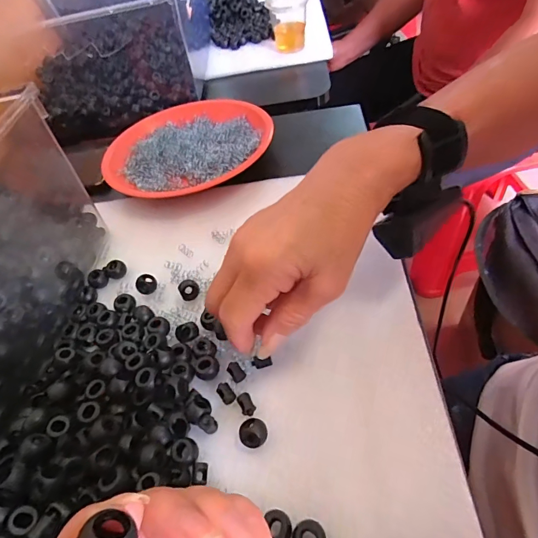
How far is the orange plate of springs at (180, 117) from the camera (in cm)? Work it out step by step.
Edges: (102, 175), (273, 122)
Actual size: about 20.6 cm
Size in the image = sqrt((273 - 102)^2 + (175 - 122)^2) = 179 px
Focal length: about 390 px
Depth = focal length * actual size / size in the image = 390 * 20.6 / 179 = 44.9 cm
